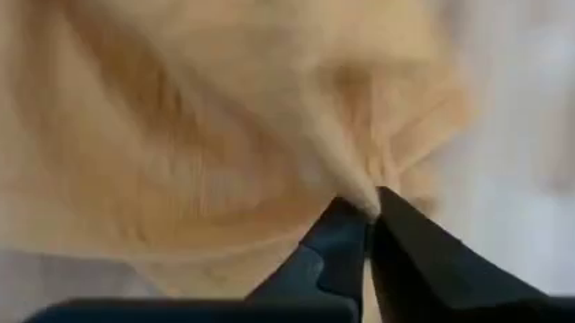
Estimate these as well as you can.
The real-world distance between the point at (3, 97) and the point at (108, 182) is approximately 38 mm.
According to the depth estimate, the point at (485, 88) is 223 mm from the camera.
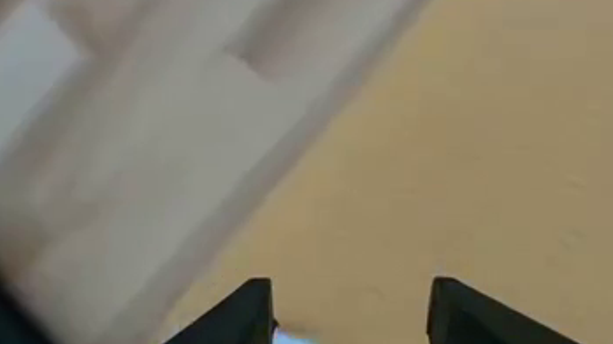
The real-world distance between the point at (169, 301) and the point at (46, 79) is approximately 112 mm.
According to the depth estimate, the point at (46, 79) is 248 mm from the camera.
